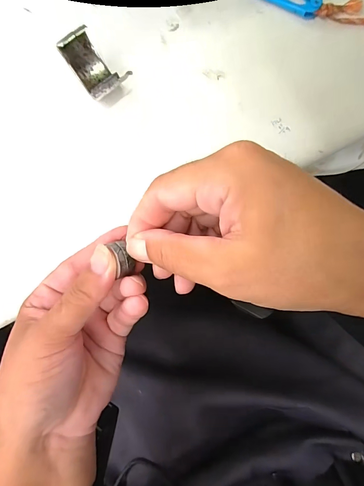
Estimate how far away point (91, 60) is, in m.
0.227
